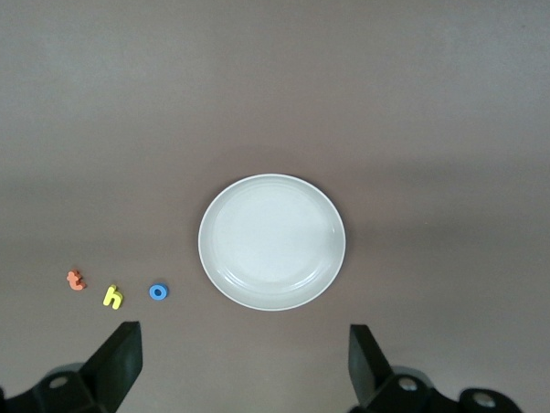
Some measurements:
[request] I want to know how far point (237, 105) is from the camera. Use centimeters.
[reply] 44.6 cm.
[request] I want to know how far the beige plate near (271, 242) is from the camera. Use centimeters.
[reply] 49.6 cm.
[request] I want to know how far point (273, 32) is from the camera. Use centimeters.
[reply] 42.2 cm.
